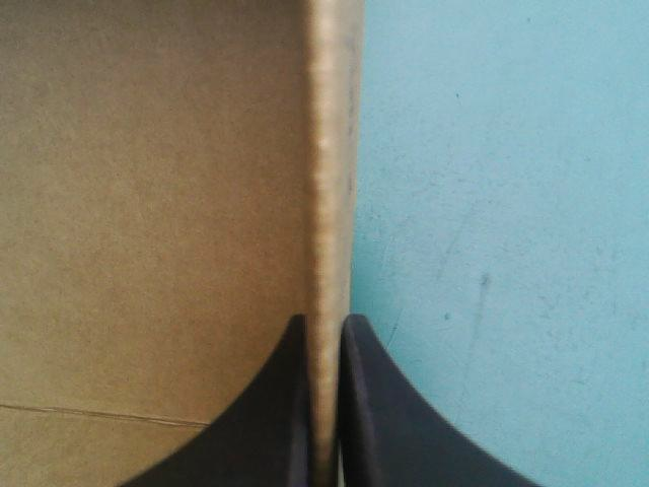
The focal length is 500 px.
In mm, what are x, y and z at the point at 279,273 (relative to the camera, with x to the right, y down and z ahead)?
(-15, 18, 171)

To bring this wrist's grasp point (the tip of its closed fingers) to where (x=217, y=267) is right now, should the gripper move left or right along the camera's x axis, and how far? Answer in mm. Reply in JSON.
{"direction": "left", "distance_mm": 38}

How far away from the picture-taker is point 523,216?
1.209 ft

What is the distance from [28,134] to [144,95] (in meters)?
0.043

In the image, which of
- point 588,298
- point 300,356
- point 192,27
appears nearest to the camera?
point 300,356

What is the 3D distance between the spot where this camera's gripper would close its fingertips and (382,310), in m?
0.245

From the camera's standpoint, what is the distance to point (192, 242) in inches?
6.82

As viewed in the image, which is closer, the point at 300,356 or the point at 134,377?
the point at 300,356

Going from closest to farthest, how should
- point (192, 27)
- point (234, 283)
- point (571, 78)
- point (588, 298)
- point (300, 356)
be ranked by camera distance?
point (300, 356)
point (192, 27)
point (234, 283)
point (588, 298)
point (571, 78)

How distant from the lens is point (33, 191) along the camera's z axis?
0.570 feet

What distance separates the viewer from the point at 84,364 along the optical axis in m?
0.193

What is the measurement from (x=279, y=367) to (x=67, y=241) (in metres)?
0.120

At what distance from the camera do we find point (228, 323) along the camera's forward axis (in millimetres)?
180

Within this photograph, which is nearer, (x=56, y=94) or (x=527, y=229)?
(x=56, y=94)

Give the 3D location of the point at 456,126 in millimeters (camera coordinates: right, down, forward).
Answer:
(104, -73, 390)

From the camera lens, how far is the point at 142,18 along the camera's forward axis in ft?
0.503

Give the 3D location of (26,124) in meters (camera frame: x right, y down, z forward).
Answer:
(-0.098, -0.032, 0.167)

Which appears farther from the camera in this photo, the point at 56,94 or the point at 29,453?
the point at 29,453

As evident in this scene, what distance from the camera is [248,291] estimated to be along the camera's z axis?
0.575ft

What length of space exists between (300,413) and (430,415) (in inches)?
0.80

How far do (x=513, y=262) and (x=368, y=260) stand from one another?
0.339 feet

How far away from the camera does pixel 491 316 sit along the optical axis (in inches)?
13.91

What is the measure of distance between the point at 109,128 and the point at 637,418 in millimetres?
358

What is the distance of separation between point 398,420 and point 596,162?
360 millimetres

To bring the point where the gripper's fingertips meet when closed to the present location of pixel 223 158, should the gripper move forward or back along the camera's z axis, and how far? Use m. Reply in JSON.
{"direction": "forward", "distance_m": 0.040}

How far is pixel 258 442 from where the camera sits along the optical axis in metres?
0.069

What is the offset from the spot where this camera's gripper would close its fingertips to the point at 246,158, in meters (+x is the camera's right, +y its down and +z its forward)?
(-0.026, -0.052, 0.038)
